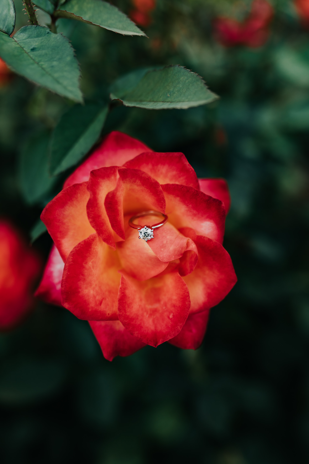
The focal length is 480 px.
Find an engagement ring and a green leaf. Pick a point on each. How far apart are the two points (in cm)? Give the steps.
Engagement ring: at (147, 228), depth ~ 25.0 cm
Green leaf: at (162, 89), depth ~ 23.3 cm
Gap in the image plane ~ 6.8 cm
Depth gap = 25.0 - 23.3 = 1.7 cm
Distance = sqrt(gap in the image plane**2 + depth gap**2) = sqrt(6.8**2 + 1.7**2) = 7.0 cm
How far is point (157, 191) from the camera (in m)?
0.234
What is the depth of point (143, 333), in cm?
22.8
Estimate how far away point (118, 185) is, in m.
0.230
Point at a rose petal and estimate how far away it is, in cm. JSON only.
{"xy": [92, 280], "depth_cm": 23.4}
